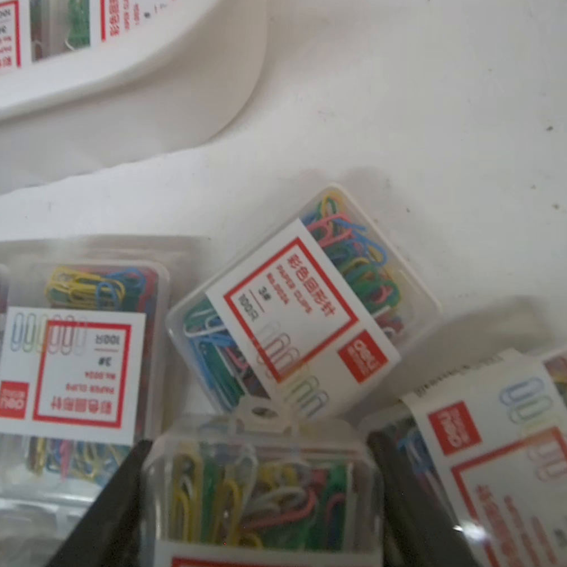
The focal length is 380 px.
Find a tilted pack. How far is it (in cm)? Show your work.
Position in the image: (302, 301)
Opposite edges: (209, 398), (396, 251)
Apparent size = √((396 − 209)² + (398 − 251)²) = 238 px
Actual size ≈ 6.9 cm
Depth = focal length × actual size / apparent size = 380 × 6.9 / 238 = 11.0 cm
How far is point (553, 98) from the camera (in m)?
0.135
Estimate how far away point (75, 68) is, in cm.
8.2
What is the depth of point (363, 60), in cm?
14.8
